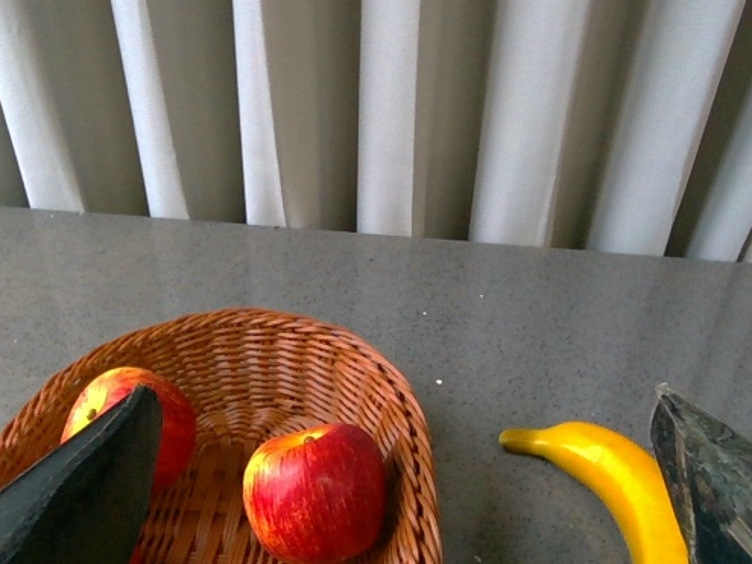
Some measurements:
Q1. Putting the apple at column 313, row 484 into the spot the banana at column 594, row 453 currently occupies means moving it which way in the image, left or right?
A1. right

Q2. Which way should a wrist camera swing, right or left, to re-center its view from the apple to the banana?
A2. right

